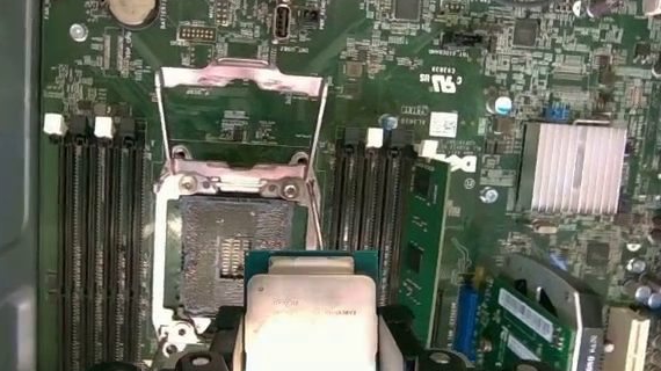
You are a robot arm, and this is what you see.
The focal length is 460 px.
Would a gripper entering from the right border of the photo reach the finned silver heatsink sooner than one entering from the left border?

yes

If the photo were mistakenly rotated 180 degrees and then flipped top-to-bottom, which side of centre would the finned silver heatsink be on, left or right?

left

